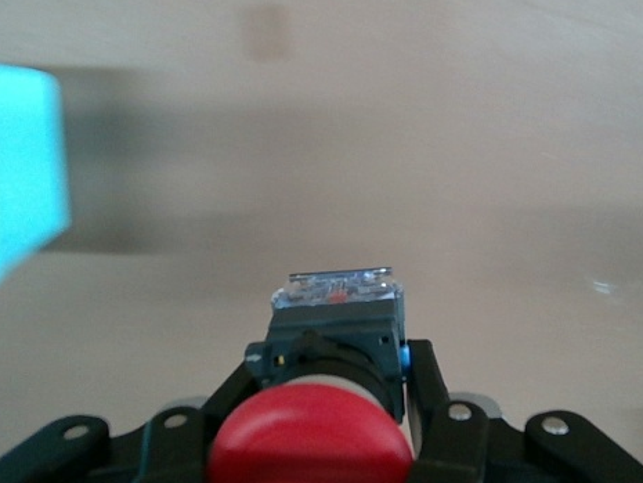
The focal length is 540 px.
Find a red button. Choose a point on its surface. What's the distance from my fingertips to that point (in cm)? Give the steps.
Where the fingertips would meet: pixel (342, 369), depth ≈ 16.4 cm
Red button: pixel (310, 446), depth ≈ 9.6 cm
Ahead = object depth - fingertip depth = 9.6 - 16.4 = -6.8 cm
Right of the fingertips ≈ -0.2 cm
Down from the fingertips ≈ -1.2 cm
Straight-line distance = √(ahead² + right² + down²) = √((-6.8)² + (-0.2)² + (-1.2)²) = 6.9 cm
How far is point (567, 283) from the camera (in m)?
0.32
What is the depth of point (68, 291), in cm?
32.5
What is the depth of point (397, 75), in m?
0.30
